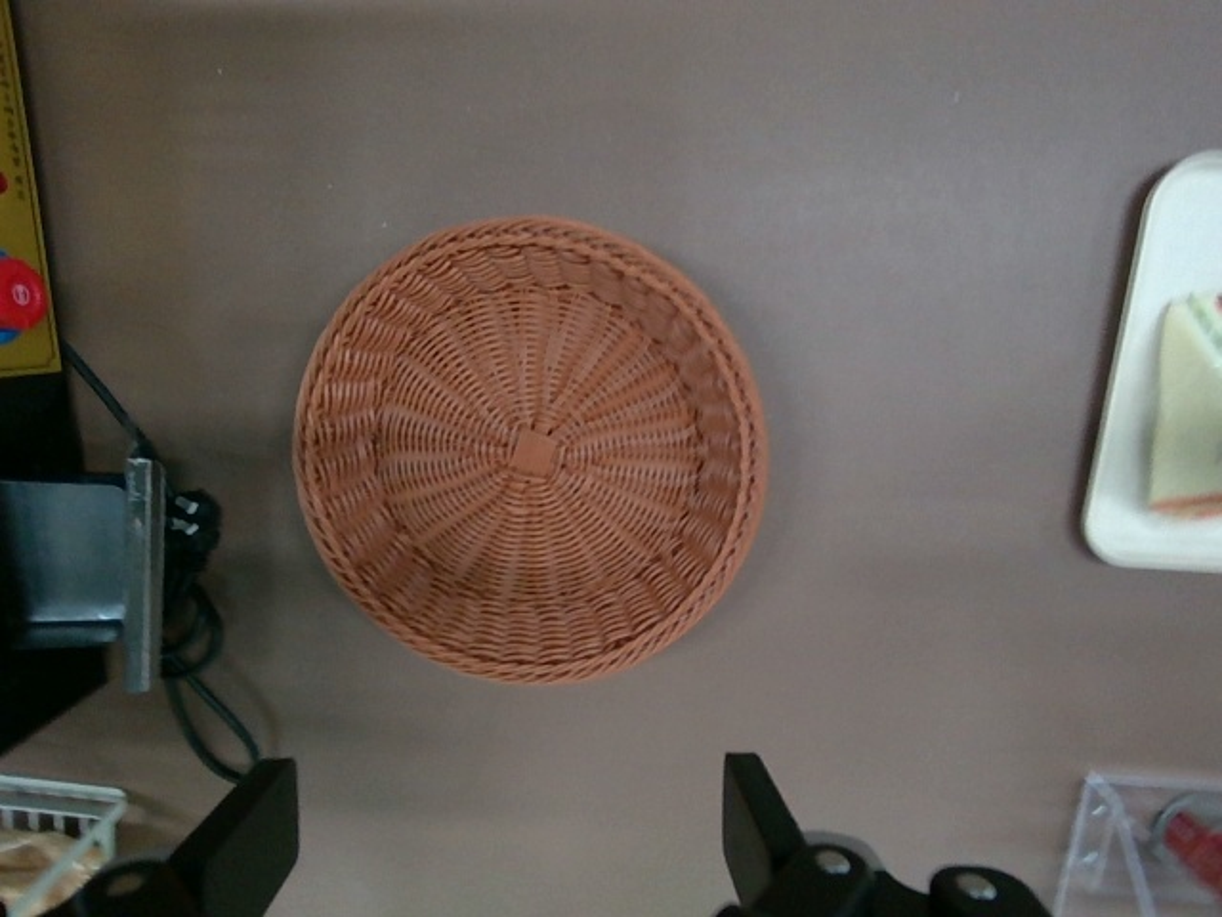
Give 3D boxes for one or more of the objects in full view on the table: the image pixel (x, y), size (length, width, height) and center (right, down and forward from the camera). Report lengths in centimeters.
1. brown wicker basket: [529, 449], [28.1, 28.1, 5.8], [-4.9, -0.1, 48.2] cm

